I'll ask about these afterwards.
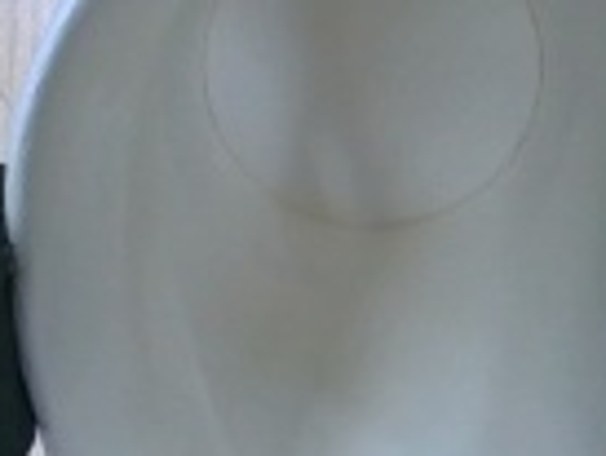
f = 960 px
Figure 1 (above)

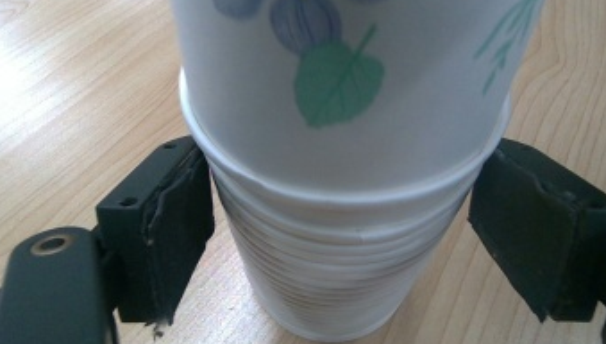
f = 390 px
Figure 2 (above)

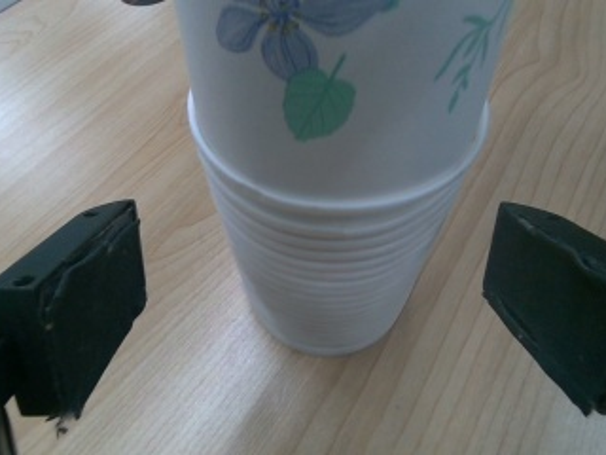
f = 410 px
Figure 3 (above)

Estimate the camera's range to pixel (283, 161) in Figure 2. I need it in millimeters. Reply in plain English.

That's 64 mm.

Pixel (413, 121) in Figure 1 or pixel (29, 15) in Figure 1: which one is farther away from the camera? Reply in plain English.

Pixel (29, 15) in Figure 1 is further away.

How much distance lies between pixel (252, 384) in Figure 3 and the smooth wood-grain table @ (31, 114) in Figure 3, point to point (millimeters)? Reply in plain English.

My estimate is 221 mm.

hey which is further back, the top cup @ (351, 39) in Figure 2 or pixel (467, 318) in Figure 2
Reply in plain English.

The more distant is pixel (467, 318) in Figure 2.

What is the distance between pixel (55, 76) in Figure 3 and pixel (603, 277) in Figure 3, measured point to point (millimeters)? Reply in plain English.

Approximately 318 mm.

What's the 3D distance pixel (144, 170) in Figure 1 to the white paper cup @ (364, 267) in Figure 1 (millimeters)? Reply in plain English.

I'd say 34 mm.

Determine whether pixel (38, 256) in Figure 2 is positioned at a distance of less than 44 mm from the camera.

No

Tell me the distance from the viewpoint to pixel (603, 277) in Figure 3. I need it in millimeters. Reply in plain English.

Looks like 68 mm.

